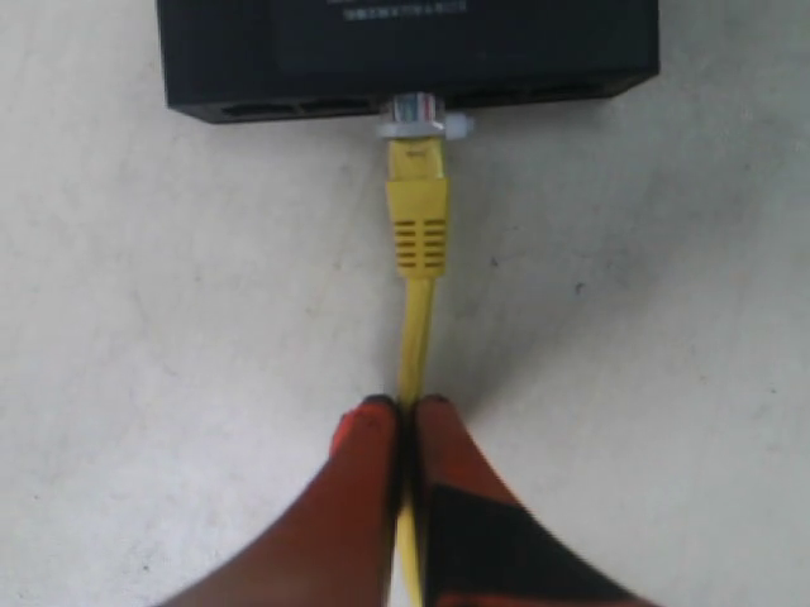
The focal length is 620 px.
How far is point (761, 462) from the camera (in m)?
0.133
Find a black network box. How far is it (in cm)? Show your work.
Position in the image: (243, 60)
Edges: (163, 61), (658, 61)
Apparent size = 658 - 163 = 495 px
Actual size ≈ 7.6 cm
Distance = focal length × actual size / apparent size = 620 × 7.6 / 495 = 9.5 cm
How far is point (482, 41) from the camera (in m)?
0.096
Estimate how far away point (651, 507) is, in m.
0.135
